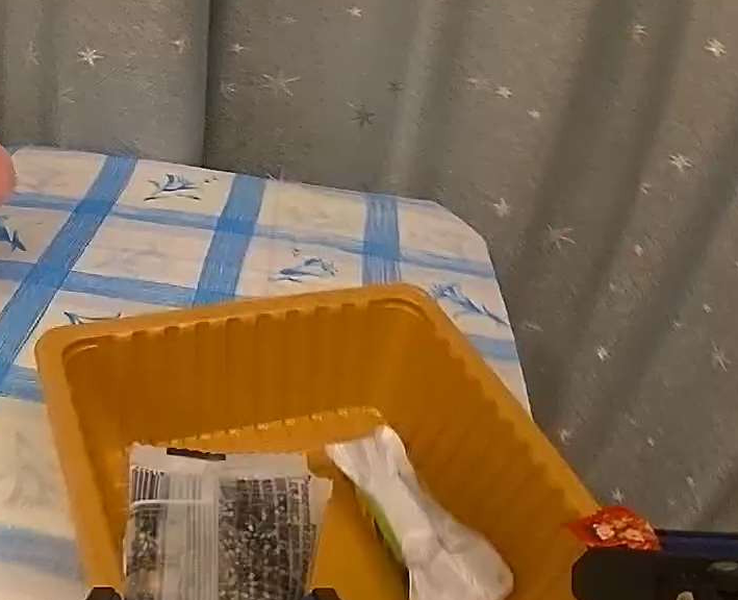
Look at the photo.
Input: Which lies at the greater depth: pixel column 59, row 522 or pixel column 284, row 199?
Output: Of pixel column 59, row 522 and pixel column 284, row 199, the more remote from the camera is pixel column 284, row 199.
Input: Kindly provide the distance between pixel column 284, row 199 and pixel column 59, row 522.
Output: The 3D distance between pixel column 284, row 199 and pixel column 59, row 522 comes to 39.2 centimeters.
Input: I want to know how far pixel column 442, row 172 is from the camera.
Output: Pixel column 442, row 172 has a depth from the camera of 75.4 centimeters.
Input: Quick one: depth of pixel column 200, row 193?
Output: By my estimate, pixel column 200, row 193 is 65.3 centimeters from the camera.
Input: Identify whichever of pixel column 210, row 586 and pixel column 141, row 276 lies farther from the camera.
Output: Looking at pixel column 210, row 586 and pixel column 141, row 276, the one further back is pixel column 141, row 276.
